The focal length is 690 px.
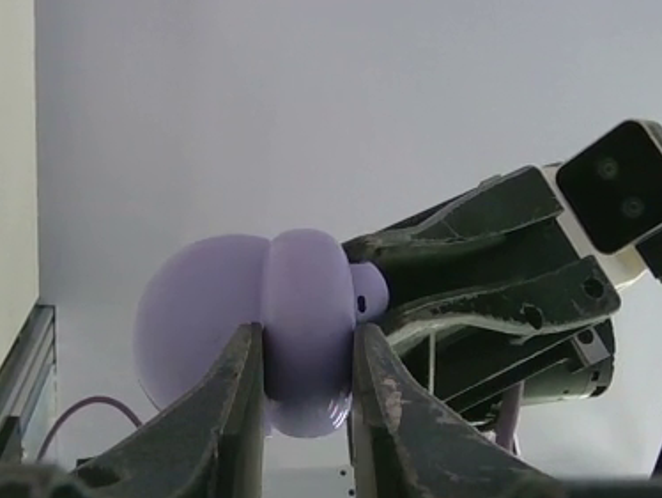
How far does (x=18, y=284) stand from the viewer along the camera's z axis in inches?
26.41

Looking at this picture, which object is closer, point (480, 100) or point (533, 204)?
point (533, 204)

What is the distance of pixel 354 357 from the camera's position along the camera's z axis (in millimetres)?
125

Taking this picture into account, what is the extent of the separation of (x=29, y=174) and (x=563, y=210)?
22.67 inches

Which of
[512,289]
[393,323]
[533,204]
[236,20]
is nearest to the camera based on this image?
[393,323]

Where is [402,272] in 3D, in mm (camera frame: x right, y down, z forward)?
(20, 6, 194)

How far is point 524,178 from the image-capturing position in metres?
0.257

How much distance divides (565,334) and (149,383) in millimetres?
151

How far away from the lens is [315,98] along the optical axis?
789 millimetres

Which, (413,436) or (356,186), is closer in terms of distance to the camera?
(413,436)

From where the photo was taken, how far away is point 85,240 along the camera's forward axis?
31.58 inches

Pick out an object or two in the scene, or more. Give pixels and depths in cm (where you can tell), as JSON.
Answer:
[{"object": "small lavender earbud", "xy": [369, 293]}, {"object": "lavender charging case", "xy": [202, 325], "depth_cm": 15.4}]

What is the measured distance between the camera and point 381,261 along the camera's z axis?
182mm

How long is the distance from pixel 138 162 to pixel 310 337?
68.5 cm

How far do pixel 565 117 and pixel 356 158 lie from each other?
0.872ft

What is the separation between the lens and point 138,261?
824 mm

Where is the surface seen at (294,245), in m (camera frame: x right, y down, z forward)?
(-0.008, -0.001, 0.151)

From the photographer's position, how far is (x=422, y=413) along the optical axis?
95mm
